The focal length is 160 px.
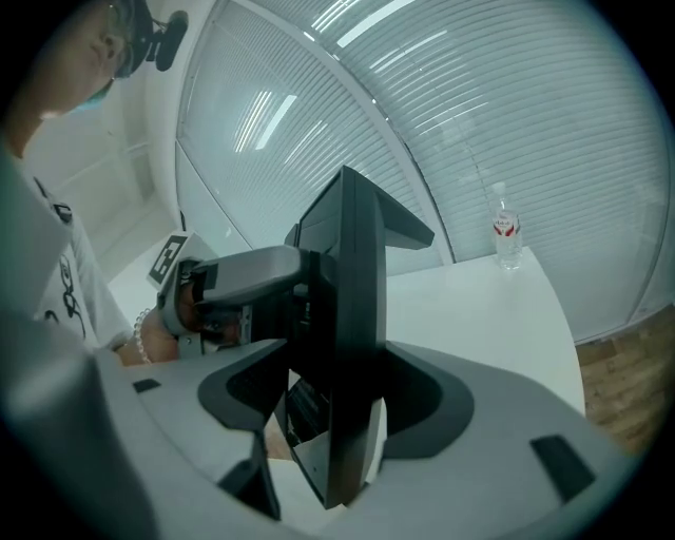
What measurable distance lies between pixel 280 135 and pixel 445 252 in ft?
2.363

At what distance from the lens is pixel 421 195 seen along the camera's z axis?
39.6 cm

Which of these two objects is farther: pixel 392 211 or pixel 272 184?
pixel 272 184

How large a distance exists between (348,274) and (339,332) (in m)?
0.034

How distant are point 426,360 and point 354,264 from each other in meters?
0.067

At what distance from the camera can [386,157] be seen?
0.401 m

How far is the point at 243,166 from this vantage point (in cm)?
64.4

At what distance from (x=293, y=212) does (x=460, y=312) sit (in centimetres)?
72.6

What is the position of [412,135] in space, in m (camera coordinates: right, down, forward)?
(0.200, -0.350, 0.331)

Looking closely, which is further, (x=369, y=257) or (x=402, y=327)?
(x=402, y=327)

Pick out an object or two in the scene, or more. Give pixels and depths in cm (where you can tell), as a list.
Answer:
- bottle [506,235]
- telephone [353,317]: 9.0 cm

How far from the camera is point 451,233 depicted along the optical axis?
44.0cm

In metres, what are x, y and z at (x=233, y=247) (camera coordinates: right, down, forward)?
(-0.912, -0.168, 1.245)

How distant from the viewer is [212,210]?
1042 mm

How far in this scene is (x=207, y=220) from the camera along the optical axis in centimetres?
121.3

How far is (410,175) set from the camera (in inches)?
14.81

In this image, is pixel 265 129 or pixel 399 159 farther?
pixel 265 129

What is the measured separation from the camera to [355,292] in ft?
0.307
